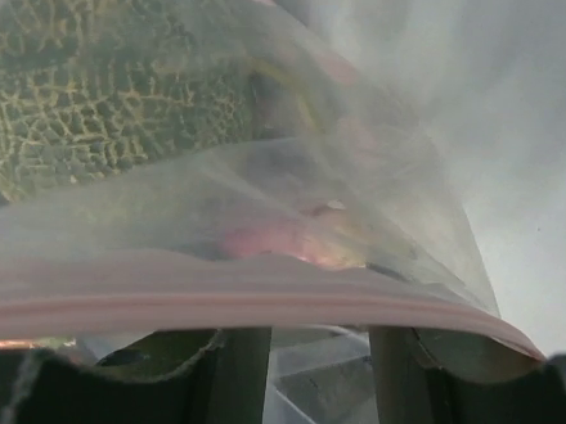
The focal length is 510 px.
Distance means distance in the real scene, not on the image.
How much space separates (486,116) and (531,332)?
10.4 cm

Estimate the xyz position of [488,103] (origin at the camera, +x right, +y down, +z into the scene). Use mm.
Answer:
(74, -39, 174)

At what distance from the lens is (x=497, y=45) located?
0.162m

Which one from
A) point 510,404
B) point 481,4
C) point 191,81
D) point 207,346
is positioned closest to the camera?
point 510,404

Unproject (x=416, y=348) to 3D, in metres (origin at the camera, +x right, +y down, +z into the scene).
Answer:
(0.021, 0.022, 0.078)

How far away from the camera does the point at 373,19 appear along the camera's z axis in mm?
187

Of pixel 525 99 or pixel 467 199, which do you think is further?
pixel 467 199

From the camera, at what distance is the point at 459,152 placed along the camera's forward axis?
0.632 feet

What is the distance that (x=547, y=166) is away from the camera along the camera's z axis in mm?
171

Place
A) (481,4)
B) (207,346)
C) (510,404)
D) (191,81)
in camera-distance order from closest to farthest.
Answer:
(510,404), (207,346), (481,4), (191,81)

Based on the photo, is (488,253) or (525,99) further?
(488,253)

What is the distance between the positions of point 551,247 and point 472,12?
0.094m

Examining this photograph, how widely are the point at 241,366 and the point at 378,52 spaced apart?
0.471ft

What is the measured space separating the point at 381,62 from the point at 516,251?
94 millimetres

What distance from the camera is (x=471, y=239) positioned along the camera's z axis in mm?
209

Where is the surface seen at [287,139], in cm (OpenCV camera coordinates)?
(0.2, -3.1, 21.6)

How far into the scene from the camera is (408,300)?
0.102 m

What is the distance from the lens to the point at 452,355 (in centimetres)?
7.4

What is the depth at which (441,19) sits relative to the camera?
0.170m

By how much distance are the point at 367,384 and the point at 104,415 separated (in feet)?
1.021

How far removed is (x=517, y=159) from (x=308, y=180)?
8.3 centimetres

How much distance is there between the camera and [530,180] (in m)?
0.179

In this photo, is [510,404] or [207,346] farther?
[207,346]
